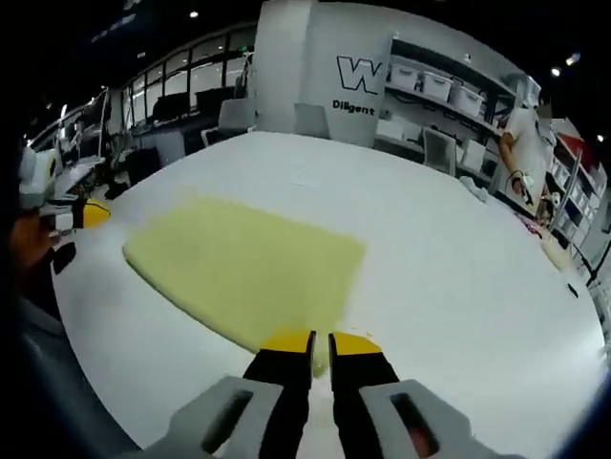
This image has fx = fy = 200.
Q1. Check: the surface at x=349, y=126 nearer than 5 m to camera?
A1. yes

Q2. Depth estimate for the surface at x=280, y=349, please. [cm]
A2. The surface at x=280, y=349 sits about 8.4 cm away.

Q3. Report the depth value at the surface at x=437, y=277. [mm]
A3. Roughly 288 mm from the viewpoint.

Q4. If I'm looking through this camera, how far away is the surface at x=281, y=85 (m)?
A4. It's about 1.874 m away.

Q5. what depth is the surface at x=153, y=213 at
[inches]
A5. Estimated at 13.0 in.

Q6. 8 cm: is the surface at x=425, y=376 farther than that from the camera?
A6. yes

